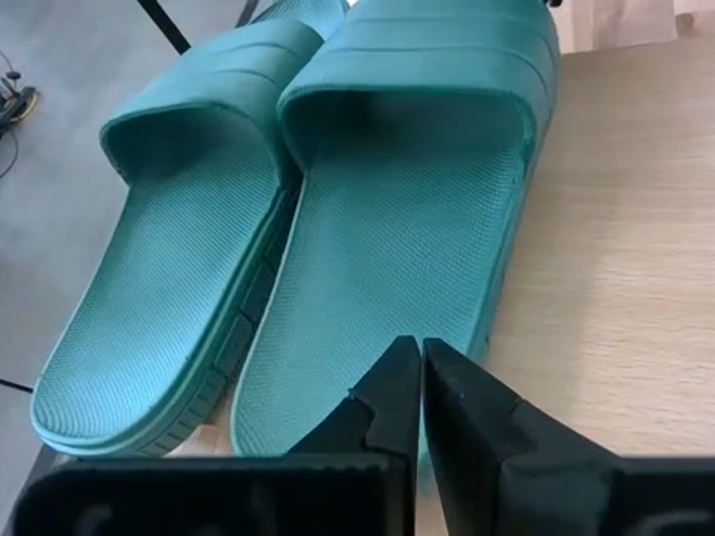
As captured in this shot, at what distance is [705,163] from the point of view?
0.18 m

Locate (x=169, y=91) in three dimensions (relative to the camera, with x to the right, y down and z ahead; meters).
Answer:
(-0.083, -0.078, 0.216)

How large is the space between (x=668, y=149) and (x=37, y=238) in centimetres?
229.9

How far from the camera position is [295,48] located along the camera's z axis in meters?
0.22

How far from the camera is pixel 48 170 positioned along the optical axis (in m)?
2.21

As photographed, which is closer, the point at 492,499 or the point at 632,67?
the point at 492,499

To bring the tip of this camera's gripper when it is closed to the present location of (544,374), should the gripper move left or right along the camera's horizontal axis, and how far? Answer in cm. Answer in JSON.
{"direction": "right", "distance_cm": 5.1}

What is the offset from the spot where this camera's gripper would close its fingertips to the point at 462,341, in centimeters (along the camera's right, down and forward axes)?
(1.9, 0.3, 4.2)

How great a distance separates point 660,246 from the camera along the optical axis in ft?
0.56

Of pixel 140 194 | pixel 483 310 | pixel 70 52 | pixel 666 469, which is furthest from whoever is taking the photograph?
pixel 70 52

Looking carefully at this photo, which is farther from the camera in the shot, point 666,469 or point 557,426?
point 557,426

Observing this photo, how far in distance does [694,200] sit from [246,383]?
177 mm

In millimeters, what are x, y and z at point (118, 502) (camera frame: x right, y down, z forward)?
(-18, 17, 36)

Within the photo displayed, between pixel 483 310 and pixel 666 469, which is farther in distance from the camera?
pixel 483 310

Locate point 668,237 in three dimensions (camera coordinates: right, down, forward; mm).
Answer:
(113, -11, 170)

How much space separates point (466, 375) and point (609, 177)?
14.7cm

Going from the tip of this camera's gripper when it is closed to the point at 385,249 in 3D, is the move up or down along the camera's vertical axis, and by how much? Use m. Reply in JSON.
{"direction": "up", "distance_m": 0.027}

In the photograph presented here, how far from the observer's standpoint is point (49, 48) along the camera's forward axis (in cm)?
286.0

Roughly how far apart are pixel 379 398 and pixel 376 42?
15.4 centimetres

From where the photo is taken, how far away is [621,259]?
0.566ft

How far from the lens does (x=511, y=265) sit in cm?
18.8

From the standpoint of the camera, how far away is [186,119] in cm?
22.4

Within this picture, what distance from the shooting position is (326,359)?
165 millimetres

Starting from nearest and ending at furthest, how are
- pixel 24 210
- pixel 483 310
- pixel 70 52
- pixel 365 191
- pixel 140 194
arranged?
pixel 483 310 → pixel 365 191 → pixel 140 194 → pixel 24 210 → pixel 70 52

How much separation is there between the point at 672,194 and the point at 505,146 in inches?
2.70

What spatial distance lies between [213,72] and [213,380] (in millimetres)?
134

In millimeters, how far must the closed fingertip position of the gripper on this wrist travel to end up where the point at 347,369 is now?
56
